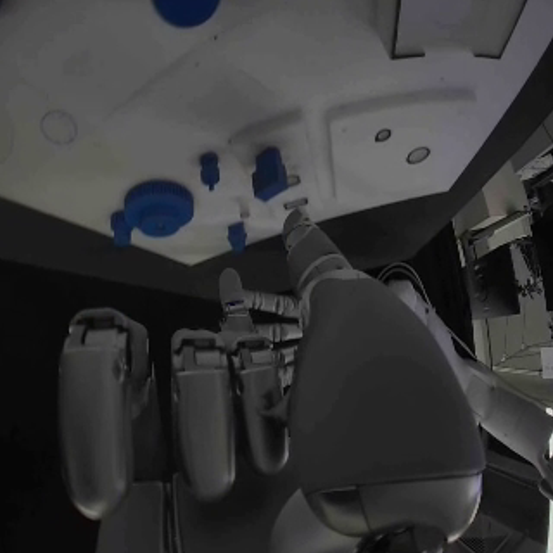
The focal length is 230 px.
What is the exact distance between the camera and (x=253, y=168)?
172mm

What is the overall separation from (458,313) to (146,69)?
1.53m

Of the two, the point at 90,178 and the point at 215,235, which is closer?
the point at 90,178

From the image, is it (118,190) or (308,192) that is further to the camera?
(308,192)

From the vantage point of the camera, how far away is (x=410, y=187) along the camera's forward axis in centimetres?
22.9

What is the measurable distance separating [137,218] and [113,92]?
10.1 cm

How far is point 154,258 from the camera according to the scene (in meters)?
0.30

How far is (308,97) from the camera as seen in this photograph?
0.13 metres

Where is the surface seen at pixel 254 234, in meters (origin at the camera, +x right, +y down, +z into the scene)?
(-0.028, -0.044, 0.302)

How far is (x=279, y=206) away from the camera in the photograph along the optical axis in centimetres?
23.0

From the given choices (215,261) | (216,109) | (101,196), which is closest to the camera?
(216,109)

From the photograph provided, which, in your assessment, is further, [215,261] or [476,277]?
[476,277]

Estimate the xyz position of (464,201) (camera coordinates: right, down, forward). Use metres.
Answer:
(0.288, -0.102, 0.287)

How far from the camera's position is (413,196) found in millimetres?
254

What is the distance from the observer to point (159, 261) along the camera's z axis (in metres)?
0.32

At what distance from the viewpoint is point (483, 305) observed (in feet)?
3.54

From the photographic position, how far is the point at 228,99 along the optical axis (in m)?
0.12

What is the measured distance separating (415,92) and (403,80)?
1.5cm

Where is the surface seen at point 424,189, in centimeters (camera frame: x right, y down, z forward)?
(17.1, -8.6, 23.5)

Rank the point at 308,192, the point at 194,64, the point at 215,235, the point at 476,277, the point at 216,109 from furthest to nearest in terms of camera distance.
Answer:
the point at 476,277
the point at 215,235
the point at 308,192
the point at 216,109
the point at 194,64

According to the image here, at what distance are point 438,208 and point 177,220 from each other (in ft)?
1.18

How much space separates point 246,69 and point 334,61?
0.150 feet

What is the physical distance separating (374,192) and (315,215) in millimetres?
71
